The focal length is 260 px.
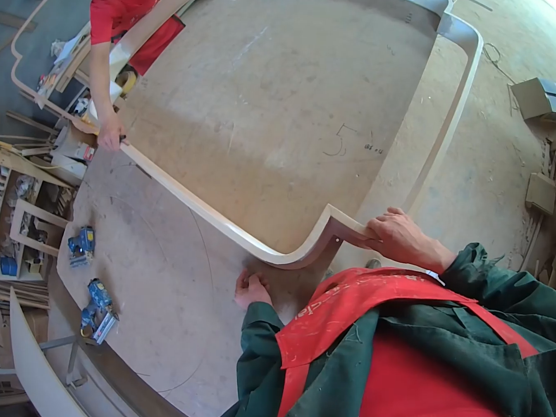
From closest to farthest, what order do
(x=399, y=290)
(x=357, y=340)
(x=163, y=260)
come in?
(x=357, y=340), (x=399, y=290), (x=163, y=260)

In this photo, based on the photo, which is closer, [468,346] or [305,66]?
[468,346]

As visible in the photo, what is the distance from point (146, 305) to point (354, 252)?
3.498 ft

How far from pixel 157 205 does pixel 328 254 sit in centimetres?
53.3

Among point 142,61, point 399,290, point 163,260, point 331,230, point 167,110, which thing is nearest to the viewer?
point 399,290

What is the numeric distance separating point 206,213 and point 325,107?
1.453 feet

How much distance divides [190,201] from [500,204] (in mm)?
1824

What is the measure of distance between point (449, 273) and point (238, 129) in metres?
0.654

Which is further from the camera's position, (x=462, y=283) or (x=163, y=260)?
(x=163, y=260)

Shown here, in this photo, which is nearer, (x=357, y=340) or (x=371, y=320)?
(x=357, y=340)

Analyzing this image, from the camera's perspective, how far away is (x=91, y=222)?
79.3 centimetres

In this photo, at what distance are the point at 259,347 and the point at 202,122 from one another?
66.5 cm

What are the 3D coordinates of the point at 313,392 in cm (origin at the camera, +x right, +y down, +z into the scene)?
(2.9, 17.2, 19.1)

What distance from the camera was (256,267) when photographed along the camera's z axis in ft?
2.103

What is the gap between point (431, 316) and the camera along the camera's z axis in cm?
22.6

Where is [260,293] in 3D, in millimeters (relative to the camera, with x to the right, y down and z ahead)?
(-42, 192, 556)

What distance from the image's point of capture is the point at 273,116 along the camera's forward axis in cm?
71.5

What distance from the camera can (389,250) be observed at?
17.13 inches

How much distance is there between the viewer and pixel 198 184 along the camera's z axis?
0.726m

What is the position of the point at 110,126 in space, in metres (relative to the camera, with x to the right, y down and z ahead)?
(-0.516, -0.246, 0.625)

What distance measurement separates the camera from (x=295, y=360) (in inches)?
10.57

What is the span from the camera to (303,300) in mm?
612

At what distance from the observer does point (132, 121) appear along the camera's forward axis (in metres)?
0.834
